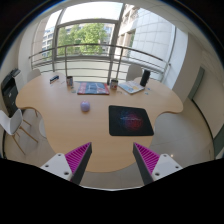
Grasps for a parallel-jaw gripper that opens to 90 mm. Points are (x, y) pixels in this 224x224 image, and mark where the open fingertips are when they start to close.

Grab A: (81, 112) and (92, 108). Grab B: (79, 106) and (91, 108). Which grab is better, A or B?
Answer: B

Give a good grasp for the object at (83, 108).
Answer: [[79, 107], [91, 106]]

